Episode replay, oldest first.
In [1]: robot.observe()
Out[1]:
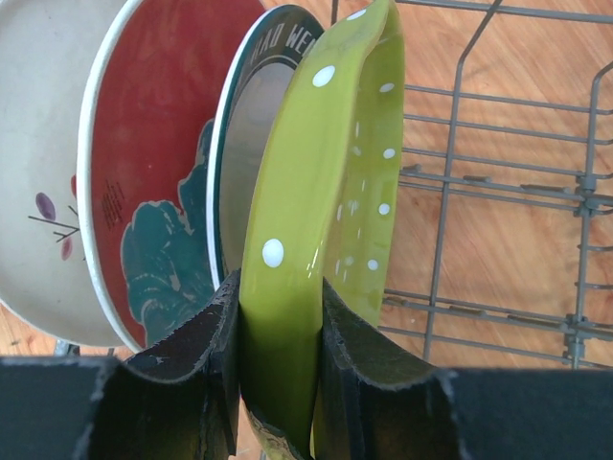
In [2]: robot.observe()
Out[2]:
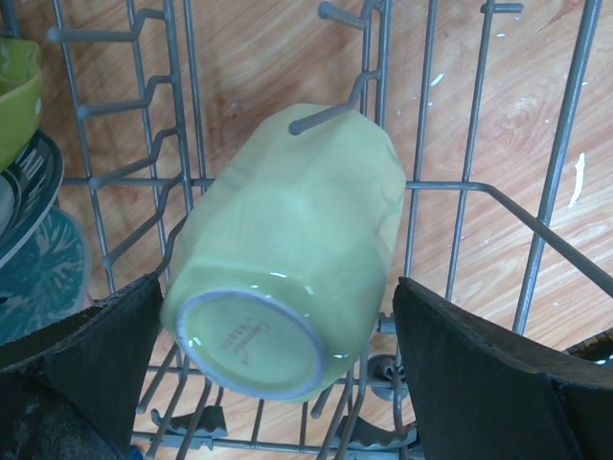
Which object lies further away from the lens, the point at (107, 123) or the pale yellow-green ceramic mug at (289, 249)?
point at (107, 123)
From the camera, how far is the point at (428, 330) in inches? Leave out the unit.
4.5
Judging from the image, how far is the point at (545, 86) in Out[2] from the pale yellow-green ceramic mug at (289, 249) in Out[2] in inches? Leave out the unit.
8.1
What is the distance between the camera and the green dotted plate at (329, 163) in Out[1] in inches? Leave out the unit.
3.7
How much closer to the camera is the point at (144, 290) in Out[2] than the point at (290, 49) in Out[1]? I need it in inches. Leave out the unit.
4.3
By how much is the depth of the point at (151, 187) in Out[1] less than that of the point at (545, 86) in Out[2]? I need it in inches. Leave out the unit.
1.9
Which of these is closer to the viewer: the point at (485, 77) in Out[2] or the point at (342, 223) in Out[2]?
point at (342, 223) in Out[2]
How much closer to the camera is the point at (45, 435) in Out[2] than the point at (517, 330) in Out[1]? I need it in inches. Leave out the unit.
11.1
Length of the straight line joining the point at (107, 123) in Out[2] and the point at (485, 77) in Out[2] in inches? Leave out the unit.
9.0
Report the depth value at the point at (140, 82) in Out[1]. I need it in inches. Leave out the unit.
6.5
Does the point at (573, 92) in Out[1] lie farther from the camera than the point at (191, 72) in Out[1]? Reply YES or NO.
YES
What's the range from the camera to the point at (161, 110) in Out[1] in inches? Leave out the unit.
7.5
